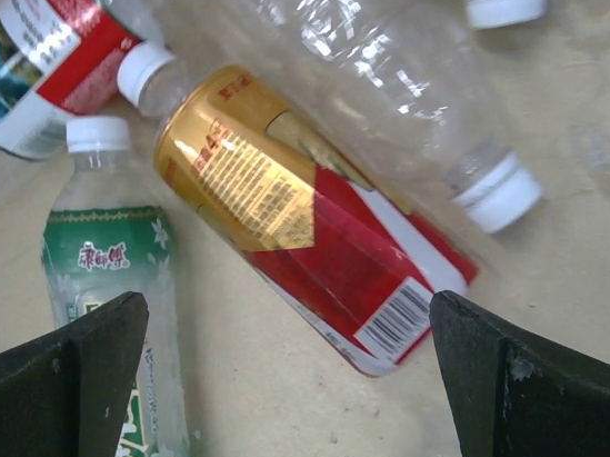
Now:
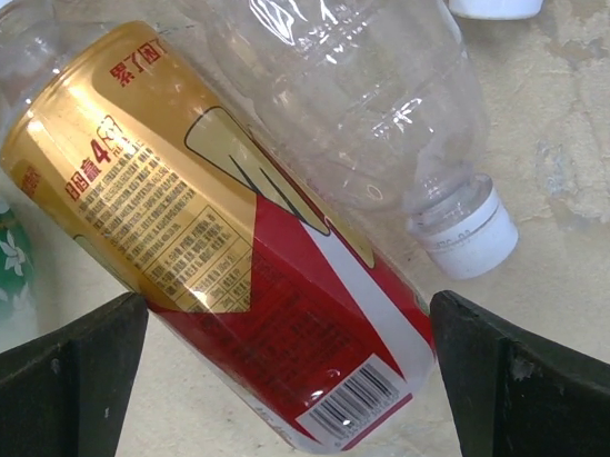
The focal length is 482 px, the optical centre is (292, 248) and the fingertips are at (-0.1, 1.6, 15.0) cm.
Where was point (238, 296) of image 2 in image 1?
[304, 235]
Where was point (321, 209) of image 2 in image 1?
[367, 175]
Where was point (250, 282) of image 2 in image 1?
[313, 224]
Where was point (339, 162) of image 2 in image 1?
[377, 141]
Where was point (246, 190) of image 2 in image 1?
[307, 160]
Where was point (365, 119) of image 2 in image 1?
[388, 104]
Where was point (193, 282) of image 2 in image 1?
[273, 227]
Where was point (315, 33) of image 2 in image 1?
[346, 49]
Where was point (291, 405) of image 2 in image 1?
[349, 323]
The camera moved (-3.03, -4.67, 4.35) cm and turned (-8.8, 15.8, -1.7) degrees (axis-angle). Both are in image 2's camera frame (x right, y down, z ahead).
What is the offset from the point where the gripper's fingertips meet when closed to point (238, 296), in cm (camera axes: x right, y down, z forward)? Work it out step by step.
Same point in image 1: (304, 235)
Lens distortion: small
With the camera's turn undone = (304, 235) rotated by (8.8, -15.8, 1.7) degrees = (169, 156)
Disparity in y = 156 − 296 = -140 px
Pixels from centre = 156 − 248 = -92 px
Depth = (focal length × move down − pixels from centre × move ahead) / disparity = (482 × (-4.67) − (-92) × 4.35) / (-140) = (-2250.94 − (-400.2)) / (-140) = -1850.74 / (-140) = 13.2 cm
Right of the camera = (x − centre x) × depth / focal length = (238 − 292) × 13.2 / 482 = -1.5 cm
Down from the camera = (y − centre y) × depth / focal length = (296 − 248) × 13.2 / 482 = 1.3 cm
From the fingertips = (right, down, depth) − fingertips = (-1.5, 1.3, 13.2) − (-0.1, 1.6, 15.0) = (-1.4, -0.3, -1.8) cm
Between the fingers? maybe
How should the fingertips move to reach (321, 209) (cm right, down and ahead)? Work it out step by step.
Same point in image 1: (367, 175)
Lens distortion: small
With the camera's turn undone = (367, 175) rotated by (8.8, -15.8, 1.7) degrees = (237, 97)
Disparity in y = 97 − 209 = -112 px
Pixels from centre = 97 − 248 = -151 px
Depth = (focal length × move down − pixels from centre × move ahead) / disparity = (482 × (-4.67) − (-151) × 4.35) / (-112) = (-2250.94 − (-656.85)) / (-112) = -1594.09 / (-112) = 14.2 cm
Right of the camera = (x − centre x) × depth / focal length = (321 − 292) × 14.2 / 482 = 0.9 cm
Down from the camera = (y − centre y) × depth / focal length = (209 − 248) × 14.2 / 482 = -1.1 cm
From the fingertips = (right, down, depth) − fingertips = (0.9, -1.1, 14.2) − (-0.1, 1.6, 15.0) = (1.0, -2.7, -0.8) cm
Between the fingers? no
